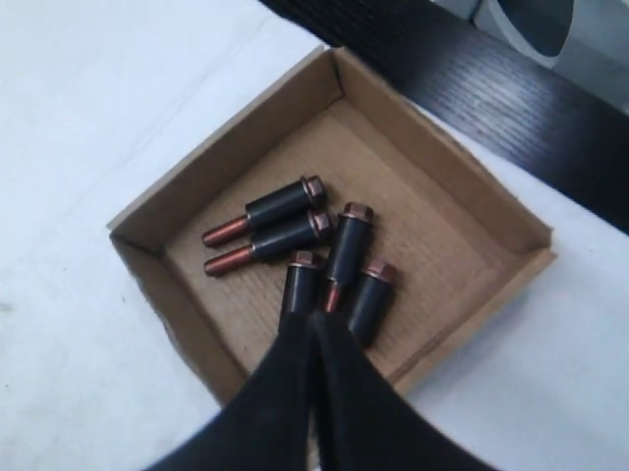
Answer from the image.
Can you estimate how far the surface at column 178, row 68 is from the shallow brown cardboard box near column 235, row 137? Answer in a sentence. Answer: I'd say 9.9 centimeters.
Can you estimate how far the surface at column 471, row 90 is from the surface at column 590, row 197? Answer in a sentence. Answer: I'd say 8.8 centimeters.
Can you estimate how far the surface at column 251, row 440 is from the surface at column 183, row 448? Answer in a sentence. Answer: I'd say 0.9 centimeters.
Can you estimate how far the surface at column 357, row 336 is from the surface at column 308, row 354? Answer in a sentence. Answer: I'd say 15.1 centimeters.
